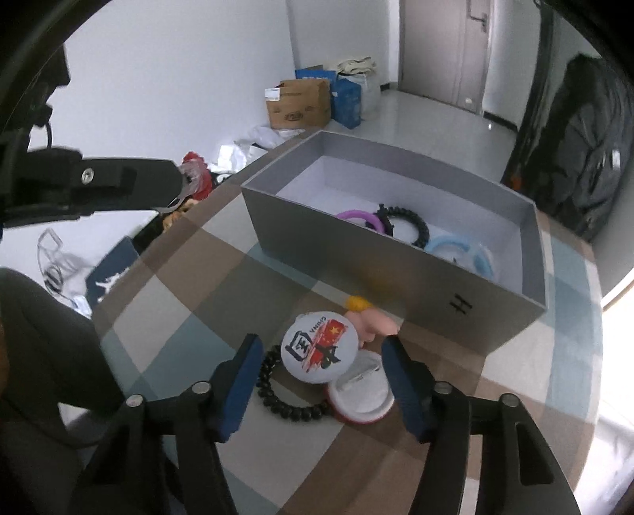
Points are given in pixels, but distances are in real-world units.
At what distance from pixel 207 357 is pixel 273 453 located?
0.073 m

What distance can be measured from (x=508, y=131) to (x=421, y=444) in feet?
8.273

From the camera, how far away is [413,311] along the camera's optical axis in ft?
0.448

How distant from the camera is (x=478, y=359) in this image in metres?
0.128

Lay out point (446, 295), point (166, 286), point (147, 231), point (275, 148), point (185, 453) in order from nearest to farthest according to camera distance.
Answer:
1. point (185, 453)
2. point (446, 295)
3. point (166, 286)
4. point (275, 148)
5. point (147, 231)

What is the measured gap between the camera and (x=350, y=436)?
0.362 ft

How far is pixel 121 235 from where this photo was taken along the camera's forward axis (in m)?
0.704

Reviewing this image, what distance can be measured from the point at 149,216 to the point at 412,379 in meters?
1.059

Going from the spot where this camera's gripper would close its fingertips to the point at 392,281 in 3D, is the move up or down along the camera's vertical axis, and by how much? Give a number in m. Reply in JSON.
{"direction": "up", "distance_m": 0.033}

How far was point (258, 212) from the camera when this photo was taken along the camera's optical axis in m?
0.146

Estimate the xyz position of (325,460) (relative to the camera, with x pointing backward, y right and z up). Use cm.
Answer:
(-10.3, 0.1, -9.9)

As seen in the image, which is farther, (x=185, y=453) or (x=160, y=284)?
(x=160, y=284)

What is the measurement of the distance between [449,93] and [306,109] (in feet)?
5.710

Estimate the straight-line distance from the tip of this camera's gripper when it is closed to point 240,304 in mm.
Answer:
69

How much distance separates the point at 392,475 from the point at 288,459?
0.057 metres

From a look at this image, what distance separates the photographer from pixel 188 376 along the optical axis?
131 millimetres

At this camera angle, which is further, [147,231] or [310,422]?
[147,231]

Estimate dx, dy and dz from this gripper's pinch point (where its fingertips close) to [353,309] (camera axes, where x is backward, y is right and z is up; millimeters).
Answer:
(-7, 16, 17)

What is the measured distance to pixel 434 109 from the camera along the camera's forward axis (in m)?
1.563

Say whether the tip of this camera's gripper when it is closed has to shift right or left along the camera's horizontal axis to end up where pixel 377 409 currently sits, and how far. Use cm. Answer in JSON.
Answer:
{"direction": "right", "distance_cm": 2.8}

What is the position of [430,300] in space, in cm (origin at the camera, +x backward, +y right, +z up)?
(-12.2, 5.7, -1.4)

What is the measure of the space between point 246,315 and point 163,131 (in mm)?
942

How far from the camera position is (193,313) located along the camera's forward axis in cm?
15.8

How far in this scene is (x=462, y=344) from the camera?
0.436 ft

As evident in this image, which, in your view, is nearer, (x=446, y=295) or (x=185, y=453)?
(x=185, y=453)

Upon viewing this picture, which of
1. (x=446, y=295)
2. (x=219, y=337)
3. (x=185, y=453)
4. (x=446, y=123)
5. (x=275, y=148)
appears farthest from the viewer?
(x=446, y=123)

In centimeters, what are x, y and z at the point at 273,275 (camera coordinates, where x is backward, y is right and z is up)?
(-17.4, -3.6, 0.0)
